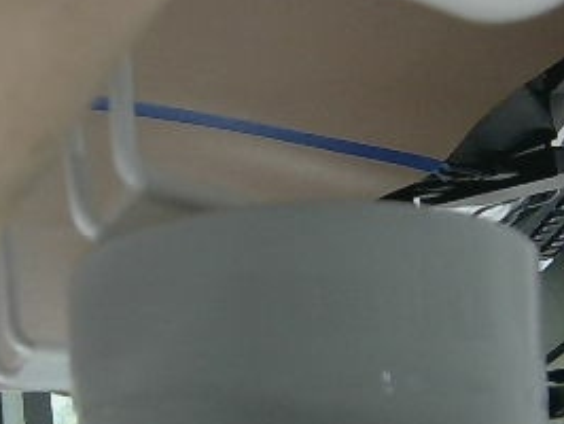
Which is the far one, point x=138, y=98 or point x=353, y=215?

point x=138, y=98

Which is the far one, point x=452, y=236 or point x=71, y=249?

point x=71, y=249

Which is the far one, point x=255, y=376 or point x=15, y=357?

point x=15, y=357

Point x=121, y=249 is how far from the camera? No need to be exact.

approximately 12 cm

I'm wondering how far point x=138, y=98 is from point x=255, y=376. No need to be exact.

approximately 31 cm

